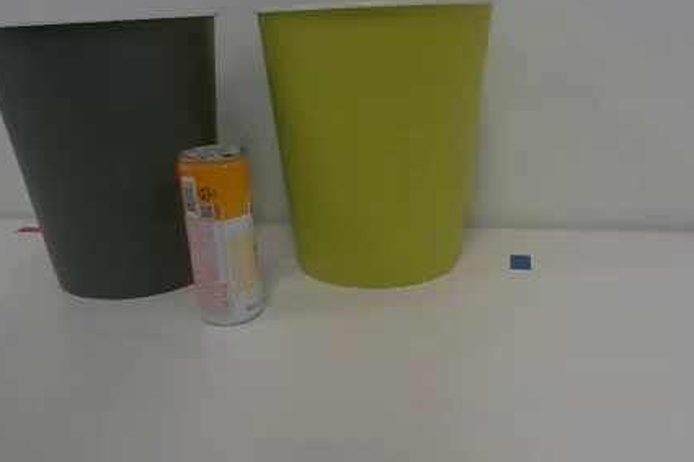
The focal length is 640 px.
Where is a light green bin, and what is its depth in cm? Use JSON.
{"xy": [374, 141], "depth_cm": 50.0}
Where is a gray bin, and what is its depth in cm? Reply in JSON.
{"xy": [103, 154], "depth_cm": 50.4}
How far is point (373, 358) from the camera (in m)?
0.454
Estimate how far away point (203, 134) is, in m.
0.552
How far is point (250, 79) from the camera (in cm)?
67.7
